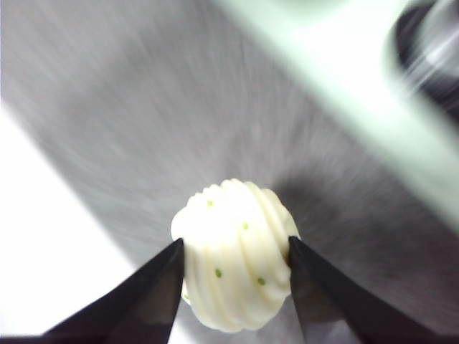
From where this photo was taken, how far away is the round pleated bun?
From the lens, the round pleated bun is about 110 millimetres away.
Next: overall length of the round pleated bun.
In real life, the round pleated bun is about 56 millimetres long.
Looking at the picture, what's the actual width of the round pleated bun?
The breadth of the round pleated bun is about 37 millimetres.
